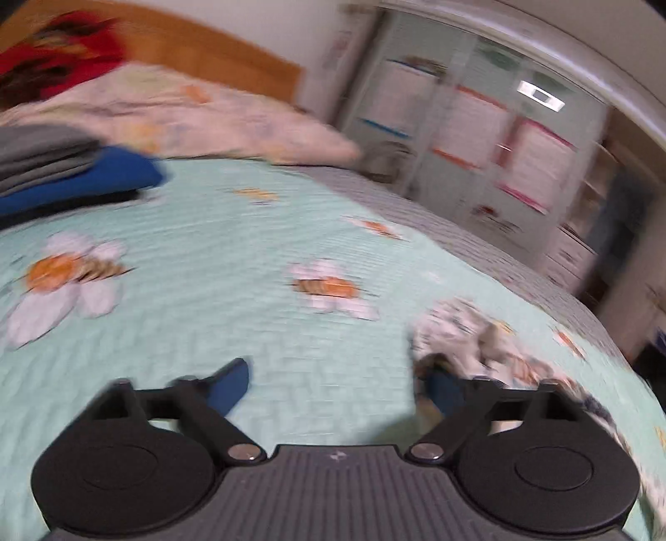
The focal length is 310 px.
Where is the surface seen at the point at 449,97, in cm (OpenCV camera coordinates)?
(90.1, -151.8, 202.6)

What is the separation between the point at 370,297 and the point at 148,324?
0.287 m

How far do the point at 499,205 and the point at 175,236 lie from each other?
236.5cm

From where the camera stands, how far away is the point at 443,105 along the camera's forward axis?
6.781 ft

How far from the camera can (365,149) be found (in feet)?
7.992

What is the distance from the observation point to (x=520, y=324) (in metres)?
0.597

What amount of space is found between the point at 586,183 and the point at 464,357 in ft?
8.413

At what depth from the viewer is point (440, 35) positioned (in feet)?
6.062

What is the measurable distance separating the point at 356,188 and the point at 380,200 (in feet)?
0.375

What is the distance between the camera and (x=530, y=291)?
949 millimetres

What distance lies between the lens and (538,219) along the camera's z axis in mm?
2012

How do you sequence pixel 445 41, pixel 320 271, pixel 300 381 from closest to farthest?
pixel 300 381 → pixel 320 271 → pixel 445 41

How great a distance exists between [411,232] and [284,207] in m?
0.406

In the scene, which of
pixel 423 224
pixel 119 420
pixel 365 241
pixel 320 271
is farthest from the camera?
pixel 423 224

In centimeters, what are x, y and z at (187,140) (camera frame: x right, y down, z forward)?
(-39.4, -39.2, 69.0)

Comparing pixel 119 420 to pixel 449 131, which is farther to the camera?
pixel 449 131

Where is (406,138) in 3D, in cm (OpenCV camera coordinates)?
(56.9, -121.4, 227.6)

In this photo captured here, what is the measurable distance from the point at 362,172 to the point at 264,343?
2.477 meters

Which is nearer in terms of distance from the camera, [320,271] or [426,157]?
[320,271]

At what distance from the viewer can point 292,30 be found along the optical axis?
1.446 metres

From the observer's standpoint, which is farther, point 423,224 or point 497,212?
point 497,212

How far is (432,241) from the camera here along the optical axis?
883 mm

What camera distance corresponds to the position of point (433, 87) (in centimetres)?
204.4
